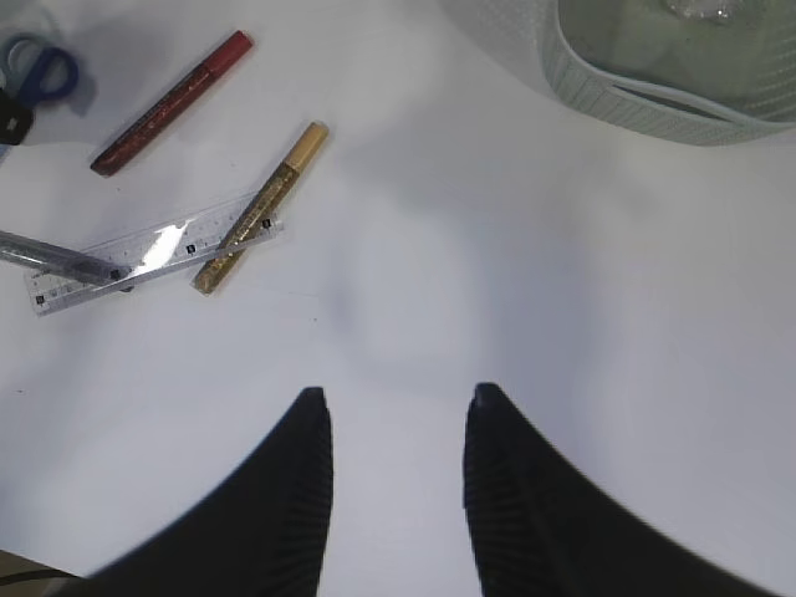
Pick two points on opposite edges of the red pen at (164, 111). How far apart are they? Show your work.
Actual size ≈ 13.0 cm
Edges: (98, 172), (247, 36)
Apparent size = √((247 - 98)² + (172 - 36)²) = 202 px
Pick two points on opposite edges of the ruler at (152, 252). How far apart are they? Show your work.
Actual size ≈ 3.3 cm
Edges: (145, 230), (161, 276)
Apparent size = √((161 - 145)² + (276 - 230)²) = 49 px
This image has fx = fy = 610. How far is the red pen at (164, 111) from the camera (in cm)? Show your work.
Distance from the camera = focal length × actual size / apparent size = 610 × 13.0 / 202 = 39.3 cm
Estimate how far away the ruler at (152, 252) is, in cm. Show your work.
Distance from the camera = focal length × actual size / apparent size = 610 × 3.3 / 49 = 41.1 cm
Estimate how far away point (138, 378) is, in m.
0.395
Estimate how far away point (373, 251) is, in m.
0.392
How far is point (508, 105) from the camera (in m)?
0.393
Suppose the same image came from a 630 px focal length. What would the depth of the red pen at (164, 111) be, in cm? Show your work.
Distance from the camera = focal length × actual size / apparent size = 630 × 13.0 / 202 = 40.5 cm
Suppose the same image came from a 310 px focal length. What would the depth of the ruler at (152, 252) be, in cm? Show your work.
Distance from the camera = focal length × actual size / apparent size = 310 × 3.3 / 49 = 20.9 cm
